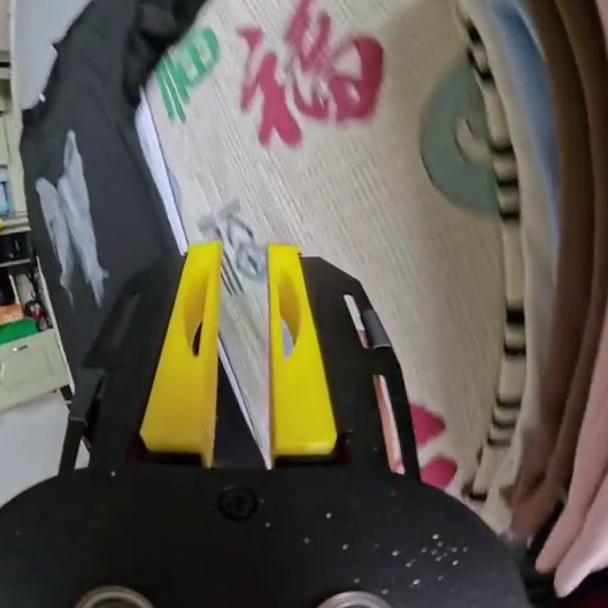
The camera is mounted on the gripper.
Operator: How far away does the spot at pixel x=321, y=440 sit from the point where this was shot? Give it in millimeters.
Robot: Its depth is about 66mm.
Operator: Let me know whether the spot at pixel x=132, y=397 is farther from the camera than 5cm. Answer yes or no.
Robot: yes
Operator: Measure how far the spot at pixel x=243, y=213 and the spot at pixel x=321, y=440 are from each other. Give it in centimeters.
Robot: Approximately 25.0cm.
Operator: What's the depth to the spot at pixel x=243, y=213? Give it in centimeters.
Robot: Approximately 28.2cm.
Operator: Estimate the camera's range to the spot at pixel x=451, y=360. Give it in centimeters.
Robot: Maybe 23.7cm.
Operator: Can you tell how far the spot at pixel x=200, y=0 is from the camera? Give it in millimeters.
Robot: Close to 209mm.
